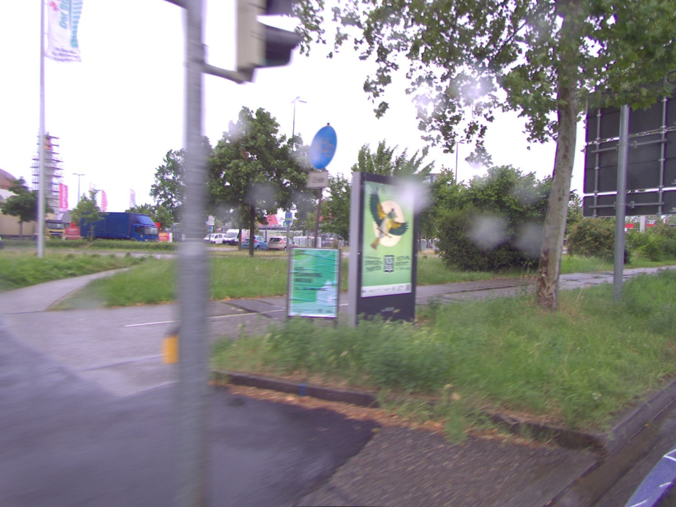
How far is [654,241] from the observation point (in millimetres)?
33949

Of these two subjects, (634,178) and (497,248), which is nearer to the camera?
(634,178)

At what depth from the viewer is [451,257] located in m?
19.2

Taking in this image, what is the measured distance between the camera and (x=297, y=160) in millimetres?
19388

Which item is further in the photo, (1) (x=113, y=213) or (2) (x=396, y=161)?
(1) (x=113, y=213)

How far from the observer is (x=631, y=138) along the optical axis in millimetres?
9257

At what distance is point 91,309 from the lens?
304 inches

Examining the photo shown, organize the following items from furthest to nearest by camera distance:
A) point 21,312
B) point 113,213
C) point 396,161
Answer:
point 113,213
point 396,161
point 21,312

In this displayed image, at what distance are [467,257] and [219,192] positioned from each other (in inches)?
440

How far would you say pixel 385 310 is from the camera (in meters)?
6.68

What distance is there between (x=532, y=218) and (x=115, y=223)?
1540 inches

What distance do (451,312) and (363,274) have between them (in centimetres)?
164

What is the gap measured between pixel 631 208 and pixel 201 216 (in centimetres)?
1034

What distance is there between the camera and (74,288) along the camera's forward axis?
962 centimetres

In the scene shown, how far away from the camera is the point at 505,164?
69.6ft

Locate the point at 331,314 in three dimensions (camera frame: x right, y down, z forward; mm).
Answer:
(-114, 1103, 7961)

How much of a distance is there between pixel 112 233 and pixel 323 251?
4375cm

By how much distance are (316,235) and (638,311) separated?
6.14 m

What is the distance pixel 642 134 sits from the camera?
9.18 meters

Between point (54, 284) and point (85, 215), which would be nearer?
point (54, 284)

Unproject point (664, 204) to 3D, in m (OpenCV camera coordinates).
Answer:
(6.85, -0.98, 8.74)

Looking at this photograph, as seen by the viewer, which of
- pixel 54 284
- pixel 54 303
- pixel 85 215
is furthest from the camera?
pixel 85 215

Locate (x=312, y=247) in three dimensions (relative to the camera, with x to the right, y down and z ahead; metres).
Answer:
(-0.33, -0.07, 5.41)
